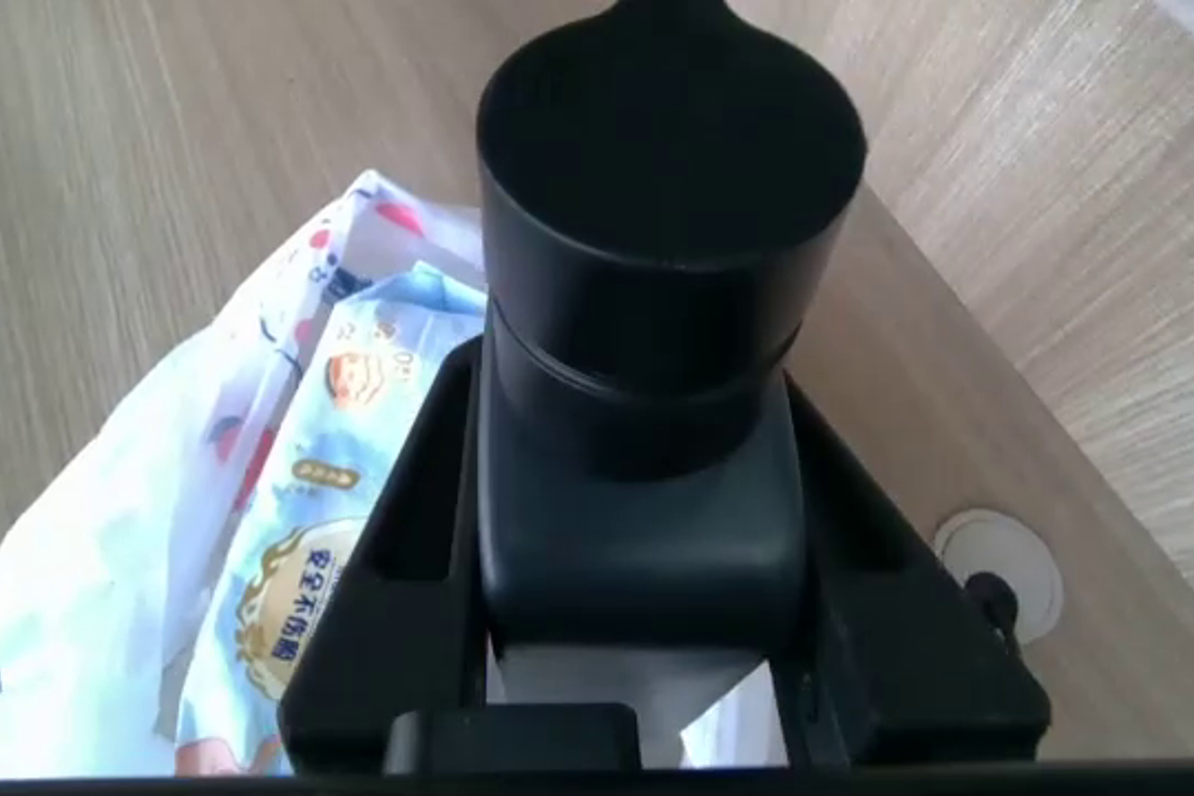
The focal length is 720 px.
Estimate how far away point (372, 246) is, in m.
0.295
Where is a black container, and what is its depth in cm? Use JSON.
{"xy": [671, 140], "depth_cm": 6.1}
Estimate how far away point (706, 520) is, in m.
0.079
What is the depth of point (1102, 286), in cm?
30.9
